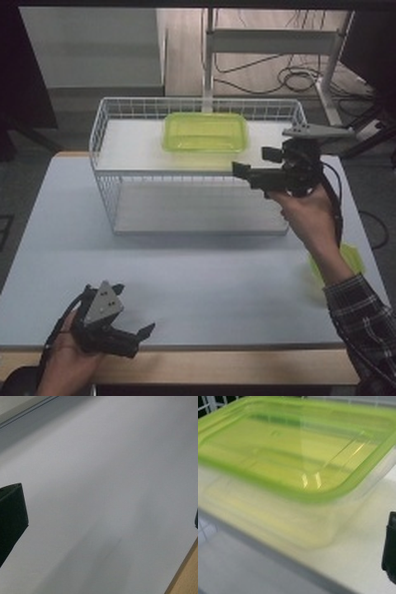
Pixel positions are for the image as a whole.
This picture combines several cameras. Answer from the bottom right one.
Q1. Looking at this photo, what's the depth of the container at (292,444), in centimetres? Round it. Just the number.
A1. 20

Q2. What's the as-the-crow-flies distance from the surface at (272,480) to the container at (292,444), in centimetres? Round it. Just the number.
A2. 7

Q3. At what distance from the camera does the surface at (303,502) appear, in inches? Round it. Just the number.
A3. 5

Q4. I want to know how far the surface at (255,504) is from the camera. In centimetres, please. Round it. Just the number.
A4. 19

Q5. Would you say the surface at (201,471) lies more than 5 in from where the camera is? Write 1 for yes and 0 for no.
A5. 1

